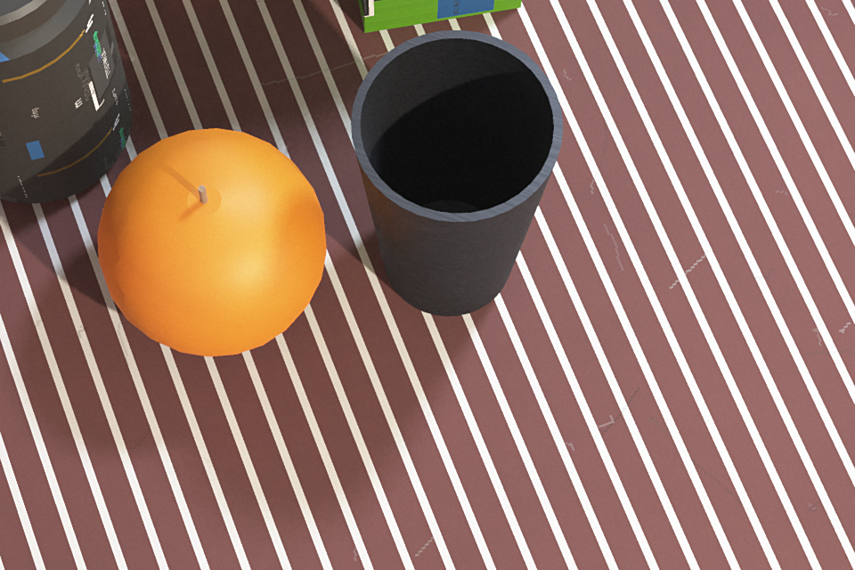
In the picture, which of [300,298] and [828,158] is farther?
[828,158]

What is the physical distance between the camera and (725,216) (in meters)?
0.809

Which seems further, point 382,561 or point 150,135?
point 150,135

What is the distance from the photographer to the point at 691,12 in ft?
2.758

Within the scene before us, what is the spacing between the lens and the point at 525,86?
2.340ft

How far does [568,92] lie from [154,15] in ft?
0.541

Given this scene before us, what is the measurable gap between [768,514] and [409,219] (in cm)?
18.1

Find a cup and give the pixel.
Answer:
[455,158]

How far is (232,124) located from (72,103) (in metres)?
0.092

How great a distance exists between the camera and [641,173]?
0.815 meters

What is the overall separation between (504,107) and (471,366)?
0.105 metres

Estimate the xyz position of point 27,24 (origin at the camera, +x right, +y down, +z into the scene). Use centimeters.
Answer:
(-12.9, -8.4, 68.6)

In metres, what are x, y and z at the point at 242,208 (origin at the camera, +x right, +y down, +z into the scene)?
(-0.063, -0.026, 0.727)

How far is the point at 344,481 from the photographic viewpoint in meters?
0.769

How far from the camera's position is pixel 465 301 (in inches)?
30.52

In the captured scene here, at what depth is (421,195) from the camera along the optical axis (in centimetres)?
79.7

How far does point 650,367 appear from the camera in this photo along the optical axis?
78.6 centimetres

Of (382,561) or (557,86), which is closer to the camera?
(382,561)
